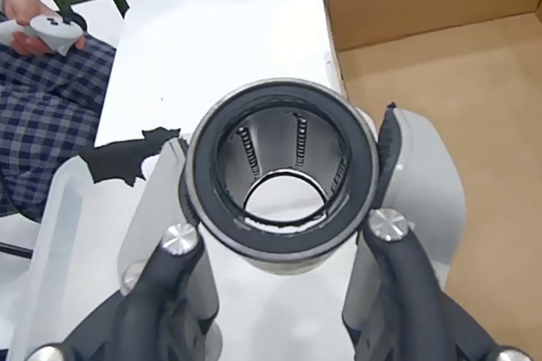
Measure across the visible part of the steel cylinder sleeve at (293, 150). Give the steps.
Real span ≈ 5.3 cm
Edge pixels: (232, 249), (331, 91)
Apparent span = √((331 − 232)² + (249 − 91)²) = 186 px
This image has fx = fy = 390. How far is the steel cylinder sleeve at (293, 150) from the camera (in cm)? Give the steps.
Distance = focal length × real span ÷ apparent span = 390 × 5.3 ÷ 186 = 11.1 cm
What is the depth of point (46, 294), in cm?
20.4
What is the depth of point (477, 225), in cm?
26.9
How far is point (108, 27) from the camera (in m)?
1.45
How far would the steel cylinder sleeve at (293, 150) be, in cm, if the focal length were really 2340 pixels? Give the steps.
Distance = focal length × real span ÷ apparent span = 2340 × 5.3 ÷ 186 = 66.7 cm
